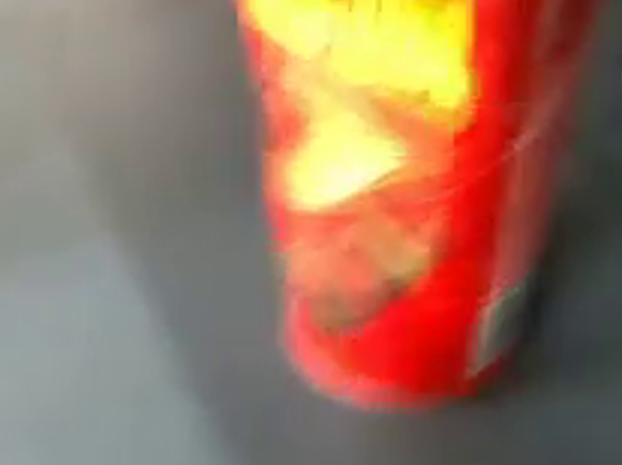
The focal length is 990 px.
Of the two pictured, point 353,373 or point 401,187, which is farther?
point 353,373

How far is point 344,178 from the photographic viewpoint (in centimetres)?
21.1

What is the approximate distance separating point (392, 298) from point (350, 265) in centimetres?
1.4

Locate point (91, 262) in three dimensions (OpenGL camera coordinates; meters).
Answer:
(-0.074, -0.010, -0.326)

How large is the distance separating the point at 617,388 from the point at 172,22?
230mm

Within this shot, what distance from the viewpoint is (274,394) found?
0.950ft

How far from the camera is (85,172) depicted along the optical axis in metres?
0.354

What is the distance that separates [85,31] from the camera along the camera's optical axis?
40.3 cm

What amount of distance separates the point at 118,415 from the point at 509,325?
11.5cm

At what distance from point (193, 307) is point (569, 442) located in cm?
11.9

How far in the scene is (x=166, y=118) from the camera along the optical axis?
37.0cm

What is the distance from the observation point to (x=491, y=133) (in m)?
0.197

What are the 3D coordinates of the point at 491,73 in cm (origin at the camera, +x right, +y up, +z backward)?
(3.3, 3.0, -18.5)

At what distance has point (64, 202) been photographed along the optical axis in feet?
1.131

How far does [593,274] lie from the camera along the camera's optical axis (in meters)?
0.313

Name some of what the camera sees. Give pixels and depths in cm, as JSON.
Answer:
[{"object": "small can", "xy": [428, 67], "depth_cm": 18.2}]

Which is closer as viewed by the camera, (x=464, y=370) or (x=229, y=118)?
(x=464, y=370)

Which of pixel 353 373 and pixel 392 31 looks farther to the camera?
pixel 353 373
